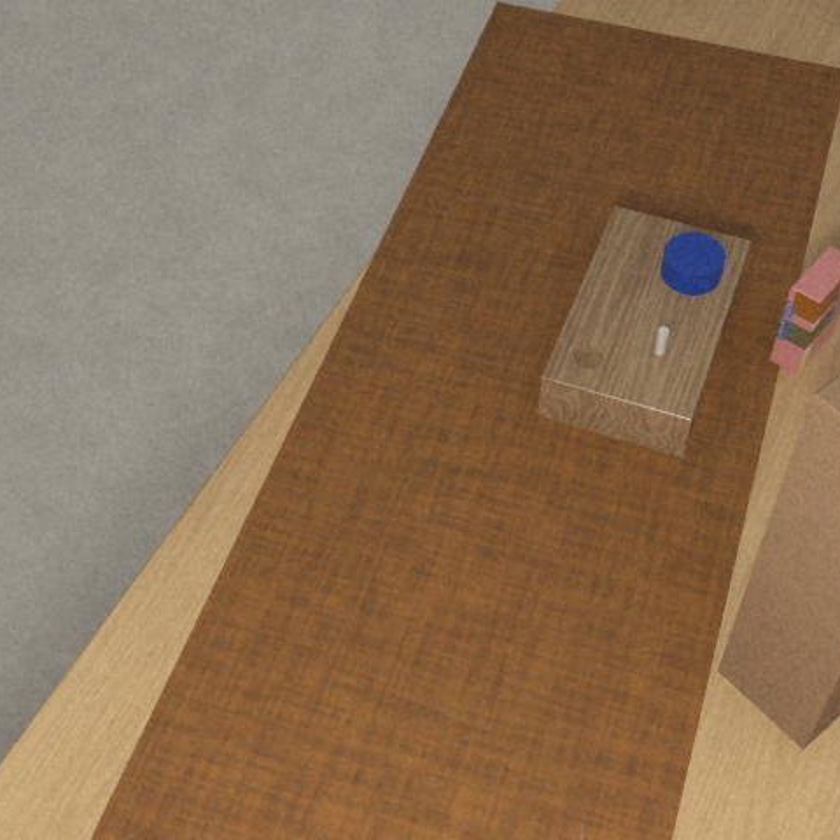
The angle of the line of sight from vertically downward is 37 degrees.
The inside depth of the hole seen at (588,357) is 0.2 inches.
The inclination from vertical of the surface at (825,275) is 90 degrees.
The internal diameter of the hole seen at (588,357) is 0.6 inches.
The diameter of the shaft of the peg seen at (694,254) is 1.2 inches.
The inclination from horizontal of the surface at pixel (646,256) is 0 degrees.
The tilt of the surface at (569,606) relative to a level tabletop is 0 degrees.
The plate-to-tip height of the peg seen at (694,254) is 0.5 inches.
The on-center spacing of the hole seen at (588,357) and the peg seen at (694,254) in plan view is 3.1 inches.
